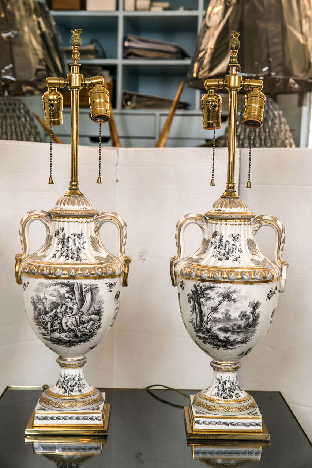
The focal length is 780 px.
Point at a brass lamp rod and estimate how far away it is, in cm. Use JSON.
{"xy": [75, 89], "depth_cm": 145.5}
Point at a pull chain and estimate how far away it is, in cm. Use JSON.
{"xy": [213, 150], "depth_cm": 144.1}
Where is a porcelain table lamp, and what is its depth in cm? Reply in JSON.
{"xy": [71, 276], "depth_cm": 139.2}
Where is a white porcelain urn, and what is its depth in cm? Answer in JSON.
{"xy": [226, 295], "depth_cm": 138.6}
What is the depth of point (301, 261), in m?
1.714
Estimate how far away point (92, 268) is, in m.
1.404
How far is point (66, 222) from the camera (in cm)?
143.5
